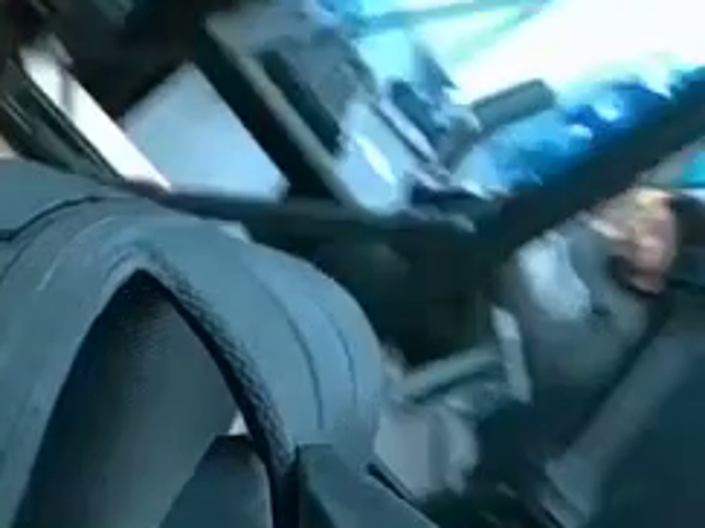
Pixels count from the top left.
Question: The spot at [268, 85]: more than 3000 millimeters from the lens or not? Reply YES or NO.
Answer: NO

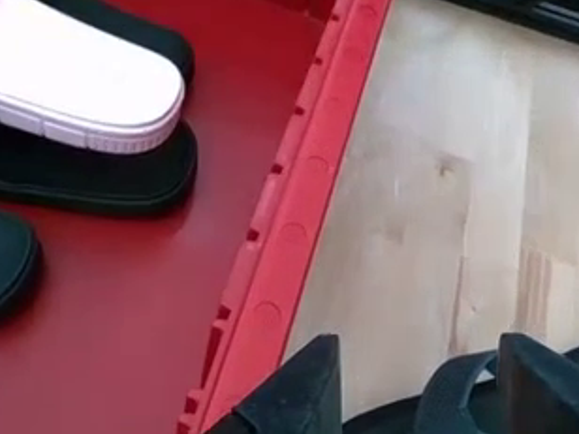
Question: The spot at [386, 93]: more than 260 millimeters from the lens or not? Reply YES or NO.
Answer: YES

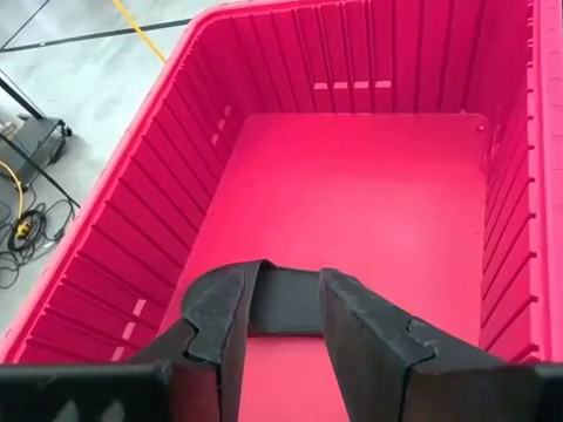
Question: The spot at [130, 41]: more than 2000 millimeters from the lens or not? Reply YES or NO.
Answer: YES

